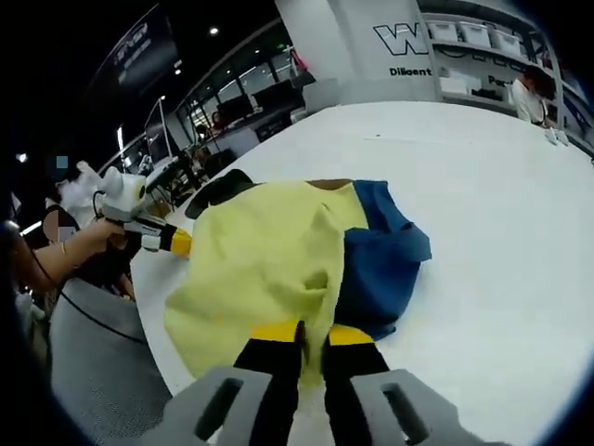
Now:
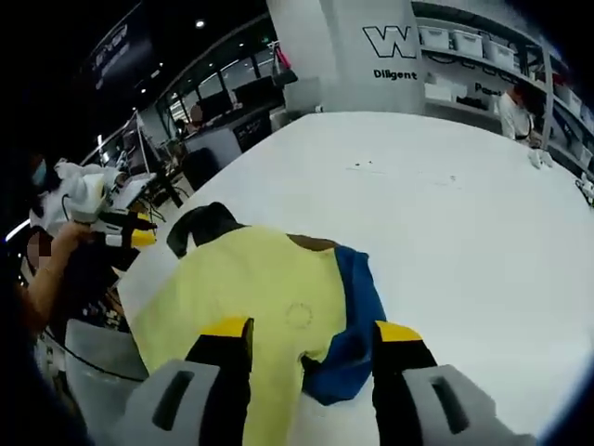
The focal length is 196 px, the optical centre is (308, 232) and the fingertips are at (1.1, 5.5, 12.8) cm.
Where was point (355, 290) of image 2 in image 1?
[377, 212]
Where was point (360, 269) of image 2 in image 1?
[381, 195]
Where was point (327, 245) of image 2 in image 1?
[345, 182]
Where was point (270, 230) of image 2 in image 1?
[288, 182]
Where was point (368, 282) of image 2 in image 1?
[389, 204]
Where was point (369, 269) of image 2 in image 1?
[390, 194]
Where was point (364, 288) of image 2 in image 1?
[385, 209]
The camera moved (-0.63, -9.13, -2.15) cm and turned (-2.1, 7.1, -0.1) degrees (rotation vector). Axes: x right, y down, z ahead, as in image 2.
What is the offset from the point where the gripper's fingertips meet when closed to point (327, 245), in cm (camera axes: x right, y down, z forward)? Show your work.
In image 1: (345, 182)
Lens distortion: small
Without the rotation = (345, 182) rotated by (2.1, -7.1, 0.1) degrees = (321, 175)
Disparity in y = 175 - 245 = -70 px
Pixels from centre = 175 - 232 = -57 px
Depth = (focal length * move down - pixels from centre * move ahead) / disparity = (196 * (-9.13) - (-57) * (-2.15)) / (-70) = (-1789.48 - 122.55) / (-70) = -1912.03 / (-70) = 27.3 cm
Right of the camera = (x - centre x) * depth / focal length = (327 - 308) * 27.3 / 196 = 2.6 cm
Down from the camera = (y - centre y) * depth / focal length = (245 - 232) * 27.3 / 196 = 1.8 cm
Offset = (right, down, depth) - fingertips = (2.6, 1.8, 27.3) - (1.1, 5.5, 12.8) = (1.5, -3.7, 14.5) cm
Would the fingertips close on that exact spot? no
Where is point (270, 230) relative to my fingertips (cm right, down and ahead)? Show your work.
In image 1: (288, 182)
Lens distortion: small
Without the rotation = (288, 182) rotated by (2.1, -7.1, 0.1) degrees = (263, 173)
Disparity in y = 173 - 230 = -57 px
Pixels from centre = 173 - 232 = -59 px
Depth = (focal length * move down - pixels from centre * move ahead) / disparity = (196 * (-9.13) - (-59) * (-2.15)) / (-57) = (-1789.48 - 126.85) / (-57) = -1916.33 / (-57) = 33.6 cm
Right of the camera = (x - centre x) * depth / focal length = (270 - 308) * 33.6 / 196 = -6.5 cm
Down from the camera = (y - centre y) * depth / focal length = (230 - 232) * 33.6 / 196 = -0.3 cm
Offset = (right, down, depth) - fingertips = (-6.5, -0.3, 33.6) - (1.1, 5.5, 12.8) = (-7.6, -5.8, 20.8) cm
Would the fingertips close on that exact spot? no
